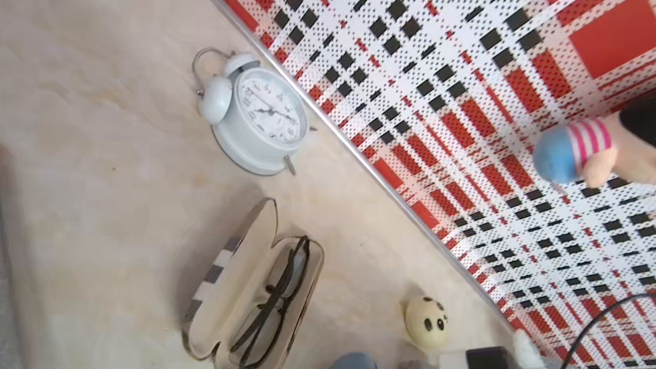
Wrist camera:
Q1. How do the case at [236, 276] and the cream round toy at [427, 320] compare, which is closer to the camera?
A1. case

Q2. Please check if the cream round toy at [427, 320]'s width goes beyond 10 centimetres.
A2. Nope

